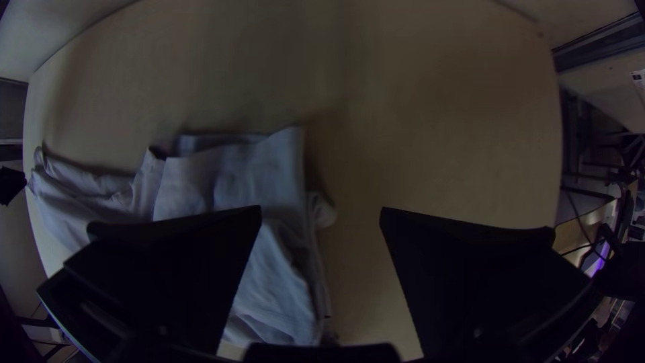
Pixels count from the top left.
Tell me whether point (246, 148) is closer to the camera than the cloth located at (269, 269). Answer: No
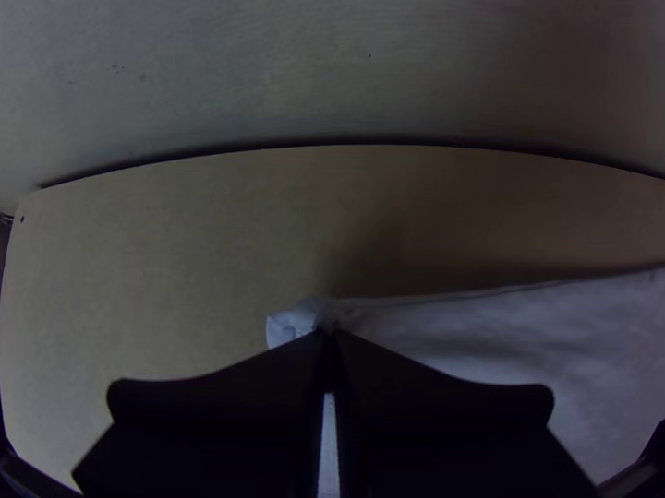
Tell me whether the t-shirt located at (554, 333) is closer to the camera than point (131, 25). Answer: No
